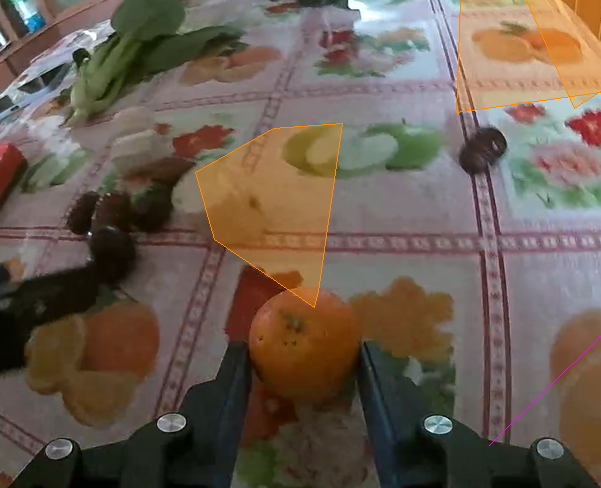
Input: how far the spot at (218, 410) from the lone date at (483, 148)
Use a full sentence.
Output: The spot at (218, 410) and the lone date at (483, 148) are 15.3 cm apart.
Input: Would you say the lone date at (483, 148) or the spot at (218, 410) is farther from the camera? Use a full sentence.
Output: When the lone date at (483, 148) and the spot at (218, 410) are compared by camera distance, the farther is the lone date at (483, 148).
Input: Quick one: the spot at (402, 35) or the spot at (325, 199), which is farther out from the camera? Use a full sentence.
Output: Of the spot at (325, 199) and the spot at (402, 35), the one farther from the camera is the spot at (402, 35).
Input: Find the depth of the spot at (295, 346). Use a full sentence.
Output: The camera is separated from the spot at (295, 346) by 10.4 cm.
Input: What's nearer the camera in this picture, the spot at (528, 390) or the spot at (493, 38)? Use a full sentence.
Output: Between the spot at (528, 390) and the spot at (493, 38), the one that comes first in depth is the spot at (528, 390).
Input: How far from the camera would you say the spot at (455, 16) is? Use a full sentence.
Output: Measured from the camera, the spot at (455, 16) is 26.9 cm away.
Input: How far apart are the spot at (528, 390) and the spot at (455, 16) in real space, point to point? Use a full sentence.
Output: The spot at (528, 390) and the spot at (455, 16) are 30.2 cm apart.
